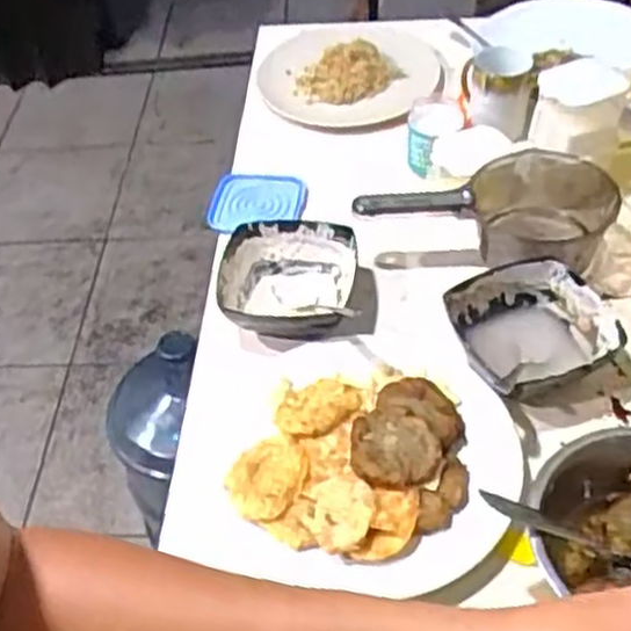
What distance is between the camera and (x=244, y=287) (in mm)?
932

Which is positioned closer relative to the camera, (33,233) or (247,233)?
(247,233)

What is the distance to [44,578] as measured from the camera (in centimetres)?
37.9

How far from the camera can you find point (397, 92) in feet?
3.948

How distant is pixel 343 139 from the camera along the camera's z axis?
3.791 ft

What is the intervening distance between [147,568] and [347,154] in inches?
33.80

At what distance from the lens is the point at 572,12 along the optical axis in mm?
1303

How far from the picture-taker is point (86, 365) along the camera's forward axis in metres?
1.827

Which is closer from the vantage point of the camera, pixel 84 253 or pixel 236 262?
pixel 236 262

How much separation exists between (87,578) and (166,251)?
5.732ft

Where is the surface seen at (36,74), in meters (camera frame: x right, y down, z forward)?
(-0.860, -0.741, 2.627)

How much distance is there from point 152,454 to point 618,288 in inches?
27.02

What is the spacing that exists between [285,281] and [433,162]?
0.791ft

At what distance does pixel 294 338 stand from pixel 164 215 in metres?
1.361

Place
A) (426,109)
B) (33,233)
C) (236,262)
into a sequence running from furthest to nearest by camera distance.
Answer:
(33,233) → (426,109) → (236,262)

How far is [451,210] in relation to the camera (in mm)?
918

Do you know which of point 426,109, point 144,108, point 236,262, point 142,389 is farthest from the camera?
point 144,108

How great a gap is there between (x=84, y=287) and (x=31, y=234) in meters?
0.296

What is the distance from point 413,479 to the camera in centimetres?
74.7

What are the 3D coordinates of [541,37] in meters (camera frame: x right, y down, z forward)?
(0.348, -0.430, 1.334)

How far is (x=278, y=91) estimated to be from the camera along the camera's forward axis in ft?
3.884

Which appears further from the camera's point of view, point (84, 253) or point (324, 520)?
point (84, 253)

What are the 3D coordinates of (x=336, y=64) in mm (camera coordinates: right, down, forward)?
(29, -340, 1164)
